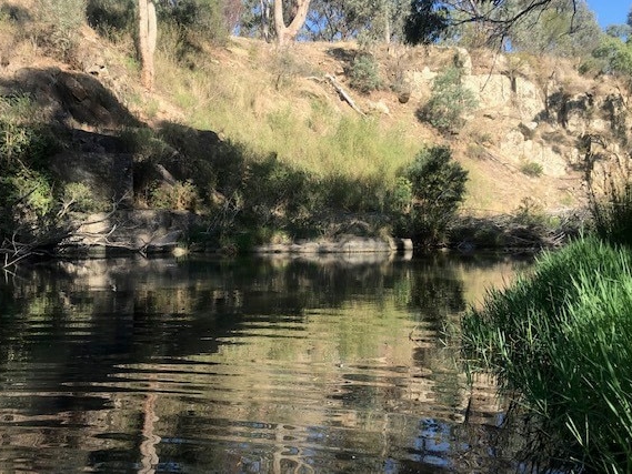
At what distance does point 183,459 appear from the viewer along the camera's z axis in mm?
4011

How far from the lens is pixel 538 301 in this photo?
660cm

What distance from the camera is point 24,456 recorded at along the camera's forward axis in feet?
13.0

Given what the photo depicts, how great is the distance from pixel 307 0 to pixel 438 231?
19.0 meters

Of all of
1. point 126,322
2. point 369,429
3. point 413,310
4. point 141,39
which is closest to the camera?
point 369,429

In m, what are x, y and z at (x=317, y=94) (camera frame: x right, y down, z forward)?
(0.06, -7.42, 36.69)

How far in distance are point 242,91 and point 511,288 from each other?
2677cm

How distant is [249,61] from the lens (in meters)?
37.1

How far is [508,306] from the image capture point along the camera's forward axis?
6972mm

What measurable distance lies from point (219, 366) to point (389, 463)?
2.88 metres

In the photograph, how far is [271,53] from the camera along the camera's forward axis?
3730 cm

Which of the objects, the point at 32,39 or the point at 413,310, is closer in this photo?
the point at 413,310

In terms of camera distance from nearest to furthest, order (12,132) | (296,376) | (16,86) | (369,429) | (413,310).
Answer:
(369,429) → (296,376) → (413,310) → (12,132) → (16,86)

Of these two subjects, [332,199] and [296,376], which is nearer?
[296,376]

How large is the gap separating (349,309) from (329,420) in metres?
5.95

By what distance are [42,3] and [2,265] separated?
14919mm

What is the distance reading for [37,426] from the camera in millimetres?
4563

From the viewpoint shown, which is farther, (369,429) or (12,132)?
(12,132)

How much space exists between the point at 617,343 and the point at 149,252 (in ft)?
59.5

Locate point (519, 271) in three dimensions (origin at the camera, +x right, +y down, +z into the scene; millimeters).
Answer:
(2663, 451, 9180)

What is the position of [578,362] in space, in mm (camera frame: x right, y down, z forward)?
(1447, 693, 3866)

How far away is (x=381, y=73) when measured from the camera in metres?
41.7

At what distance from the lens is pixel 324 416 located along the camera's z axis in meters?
4.94
